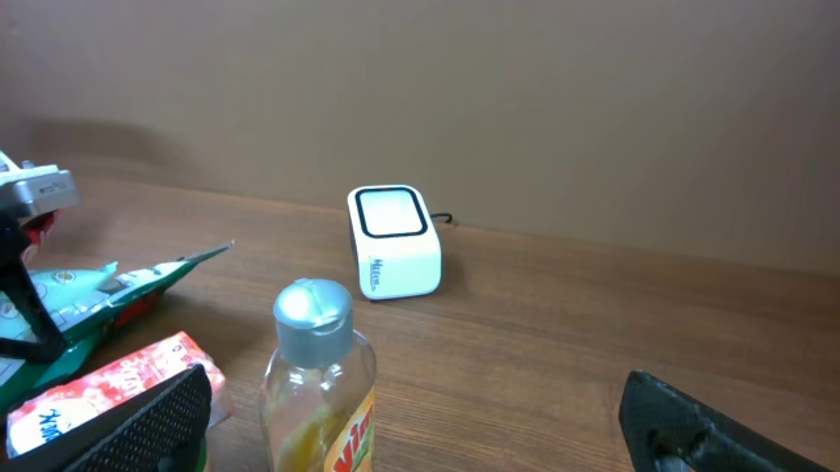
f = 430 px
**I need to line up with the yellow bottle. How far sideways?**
The lateral shift required before the jaws line up with the yellow bottle is 1.6 inches to the left.

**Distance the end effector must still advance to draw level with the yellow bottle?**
Counting only the direction the gripper points, the yellow bottle is ahead of the jaw tips by 2.3 inches.

